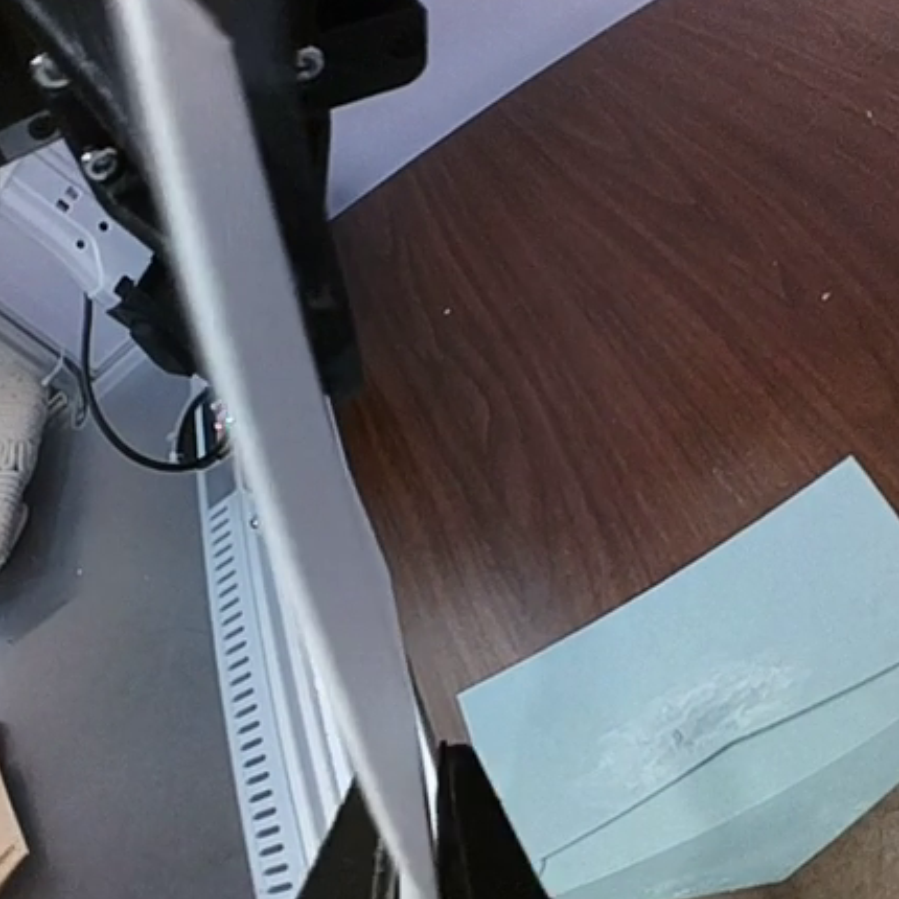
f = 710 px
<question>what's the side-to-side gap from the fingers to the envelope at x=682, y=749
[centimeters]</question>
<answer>The lateral move that lines the hand up with the envelope at x=682, y=749 is 11.2 centimeters right.</answer>
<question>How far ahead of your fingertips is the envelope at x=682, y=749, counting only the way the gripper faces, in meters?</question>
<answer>In the gripper's forward direction, the gap from the tips to the envelope at x=682, y=749 measures 0.113 meters.</answer>
